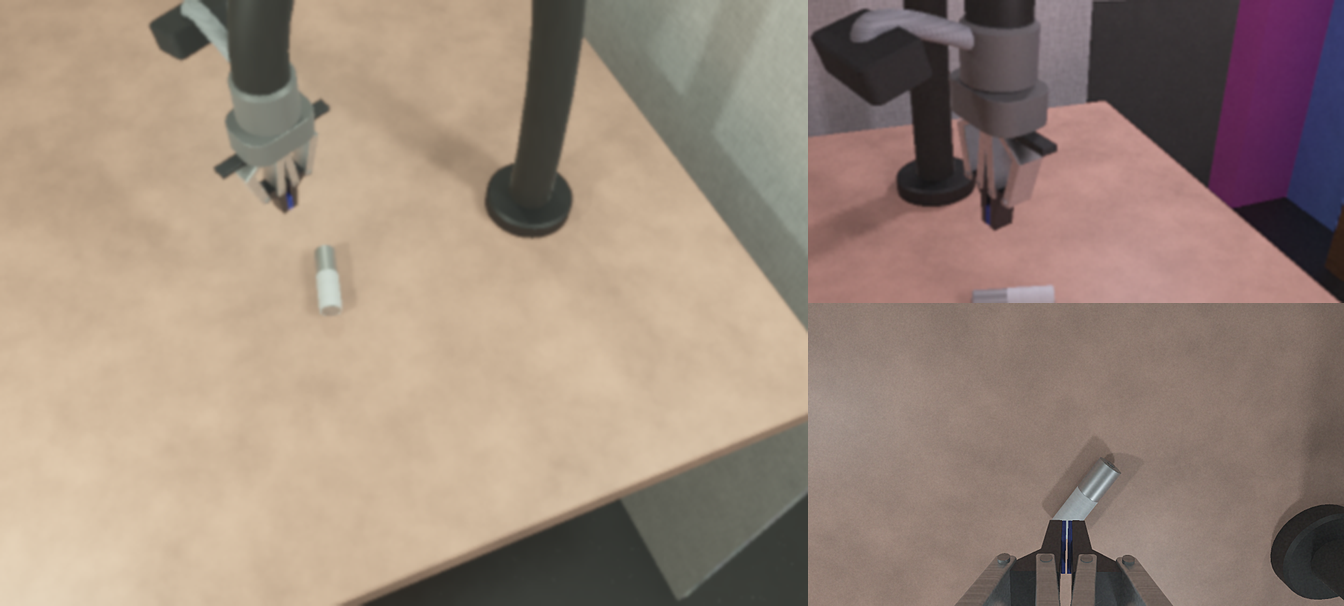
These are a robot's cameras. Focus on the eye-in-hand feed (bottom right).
how far away is the battery at (1088, 492) from the camera in this shot
Use a full sentence. Answer: From the viewpoint of this photo, the battery at (1088, 492) is 24.5 centimetres away.
Which way is the battery at (1088, 492) from the fingertips, left or right, and how far? Use a full sentence. Answer: The arm's lateral step to align the jaws with the battery at (1088, 492) is 1.6 centimetres to the right.
